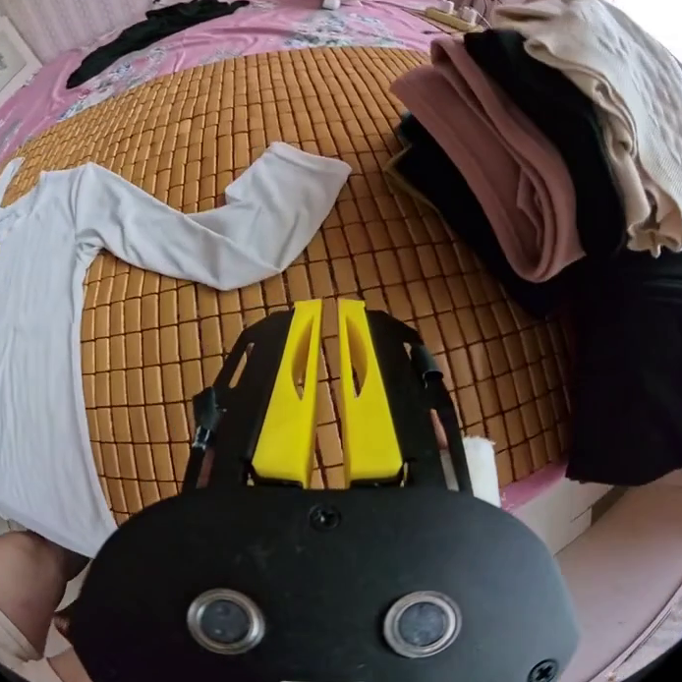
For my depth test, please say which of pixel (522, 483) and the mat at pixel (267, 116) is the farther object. The mat at pixel (267, 116).
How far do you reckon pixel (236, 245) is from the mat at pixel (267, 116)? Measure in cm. 27.3 centimetres.
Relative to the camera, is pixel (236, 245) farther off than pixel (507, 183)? Yes.
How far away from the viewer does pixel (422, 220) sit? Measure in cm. 33.4 centimetres.
